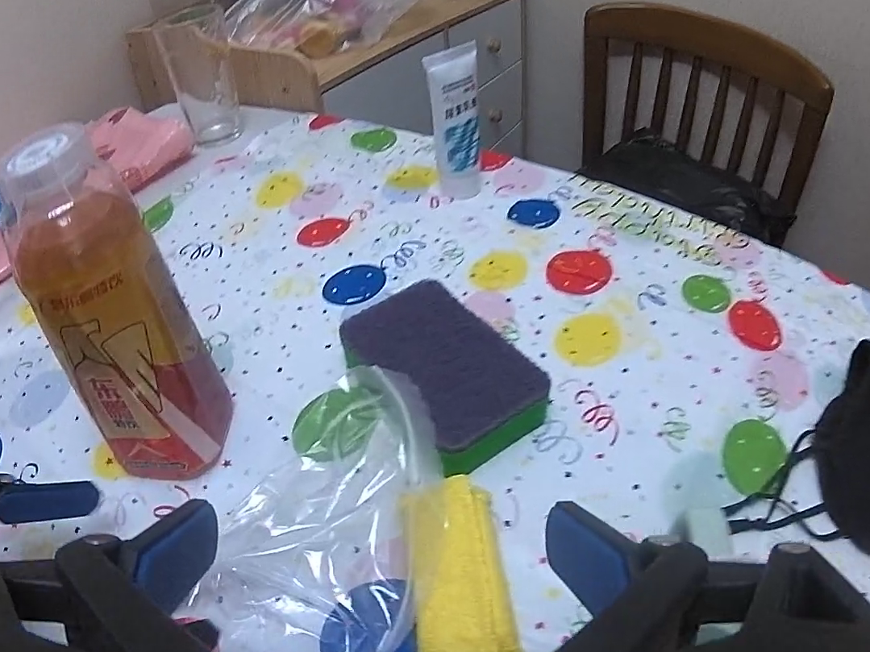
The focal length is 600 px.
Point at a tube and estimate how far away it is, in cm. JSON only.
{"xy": [459, 126], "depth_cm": 41.5}
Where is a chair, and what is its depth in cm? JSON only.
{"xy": [716, 39], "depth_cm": 75.6}
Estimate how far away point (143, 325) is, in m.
0.243
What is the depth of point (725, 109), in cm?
84.5
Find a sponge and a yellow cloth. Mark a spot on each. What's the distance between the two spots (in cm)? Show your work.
Sponge: pixel (447, 376), depth ≈ 30.1 cm
Yellow cloth: pixel (463, 578), depth ≈ 23.9 cm
Gap in the image plane ≈ 8.3 cm
Depth gap = 30.1 − 23.9 = 6.2 cm
Total distance = √(gap in the image plane² + depth gap²) = √(8.3² + 6.2²) = 10.4 cm
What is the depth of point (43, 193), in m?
0.196
